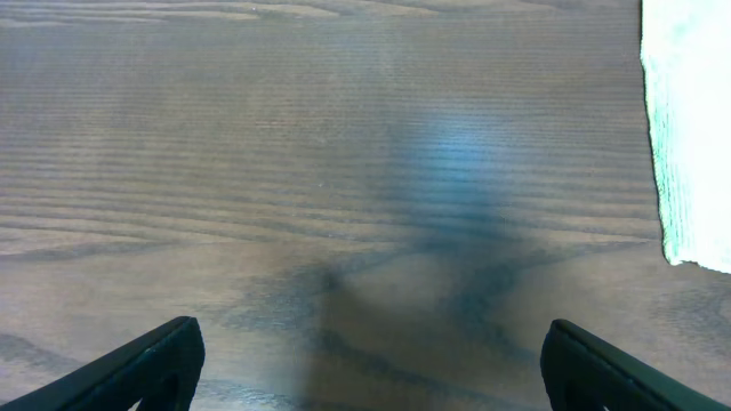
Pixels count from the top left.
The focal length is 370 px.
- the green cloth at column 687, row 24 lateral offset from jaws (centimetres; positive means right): 22.1
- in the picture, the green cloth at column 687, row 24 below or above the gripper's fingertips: above
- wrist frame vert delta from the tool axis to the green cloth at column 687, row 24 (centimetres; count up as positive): 7.3
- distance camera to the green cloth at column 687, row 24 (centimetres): 25.5
